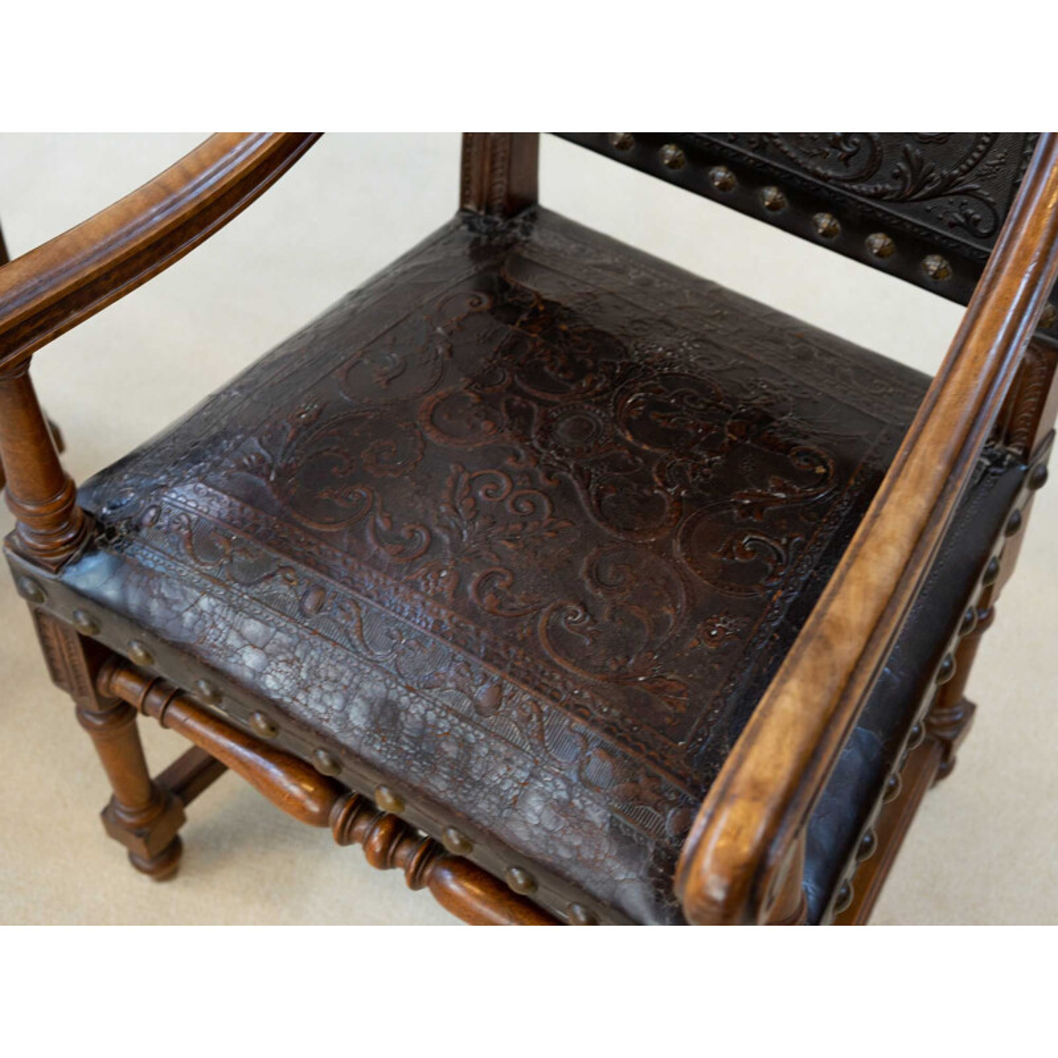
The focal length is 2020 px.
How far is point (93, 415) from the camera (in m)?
2.357
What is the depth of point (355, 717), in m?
1.469
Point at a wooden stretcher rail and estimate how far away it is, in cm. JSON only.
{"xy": [327, 804], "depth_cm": 156.1}
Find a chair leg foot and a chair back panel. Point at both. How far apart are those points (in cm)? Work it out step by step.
Chair leg foot: pixel (115, 753), depth ≈ 176.5 cm
Chair back panel: pixel (852, 188), depth ≈ 161.1 cm
Offset across the image ≈ 77.5 cm
Depth offset = 176.5 − 161.1 = 15.4 cm
Straight-line distance = √(offset across the image² + depth offset²) = √(77.5² + 15.4²) = 79.0 cm
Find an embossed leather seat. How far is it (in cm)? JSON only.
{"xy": [519, 546], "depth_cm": 152.8}
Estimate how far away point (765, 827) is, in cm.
112.2
